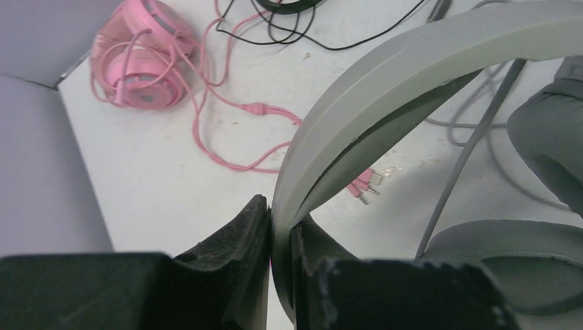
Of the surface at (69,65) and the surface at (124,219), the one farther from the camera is the surface at (69,65).
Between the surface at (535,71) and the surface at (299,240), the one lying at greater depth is the surface at (535,71).
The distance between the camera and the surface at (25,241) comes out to 437 millimeters.
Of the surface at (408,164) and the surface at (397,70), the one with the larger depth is the surface at (408,164).
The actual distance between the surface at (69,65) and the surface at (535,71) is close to 764 millimeters.
